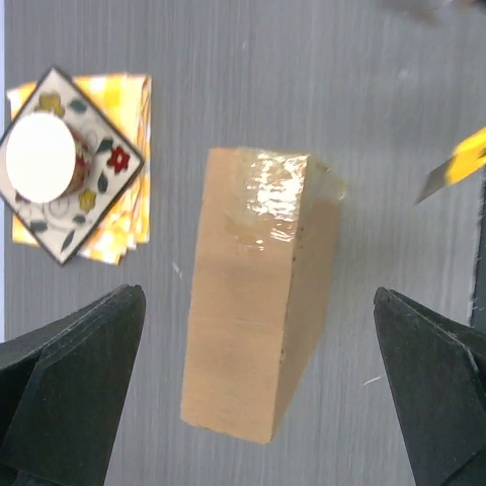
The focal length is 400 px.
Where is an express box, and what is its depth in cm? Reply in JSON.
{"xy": [256, 324], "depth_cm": 24.0}
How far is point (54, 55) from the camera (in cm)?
60.5
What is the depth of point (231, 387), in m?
0.247
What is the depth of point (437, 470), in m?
0.096
